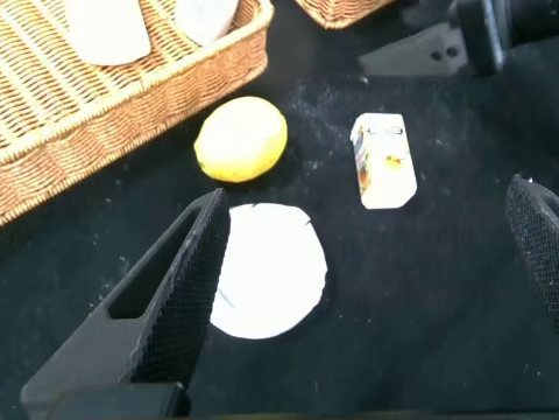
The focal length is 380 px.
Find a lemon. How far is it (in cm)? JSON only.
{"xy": [242, 139], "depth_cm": 30.0}
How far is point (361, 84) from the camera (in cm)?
41.0
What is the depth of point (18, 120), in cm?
30.8
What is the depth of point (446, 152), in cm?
40.0
